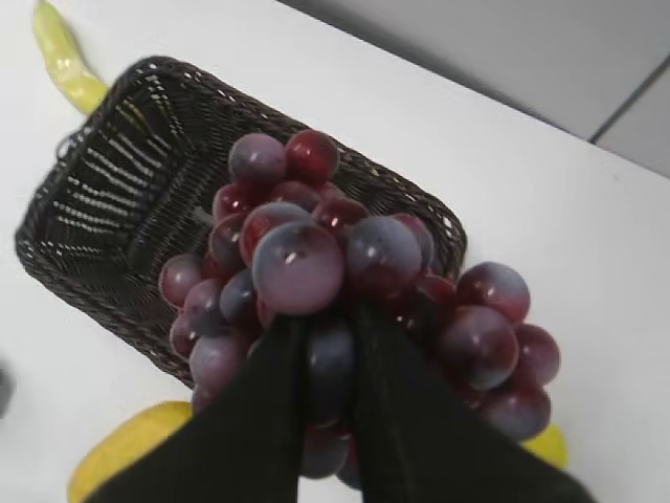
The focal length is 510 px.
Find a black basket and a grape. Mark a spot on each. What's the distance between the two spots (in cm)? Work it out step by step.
Black basket: pixel (115, 210), depth ~ 46.5 cm
Grape: pixel (314, 252), depth ~ 10.5 cm
Gap in the image plane ~ 19.7 cm
Depth gap = 46.5 - 10.5 = 36.0 cm
Straight-line distance = sqrt(gap in the image plane**2 + depth gap**2) = sqrt(19.7**2 + 36.0**2) = 41.0 cm
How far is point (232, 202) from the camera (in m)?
0.152
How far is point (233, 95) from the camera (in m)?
0.427
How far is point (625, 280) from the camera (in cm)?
40.7
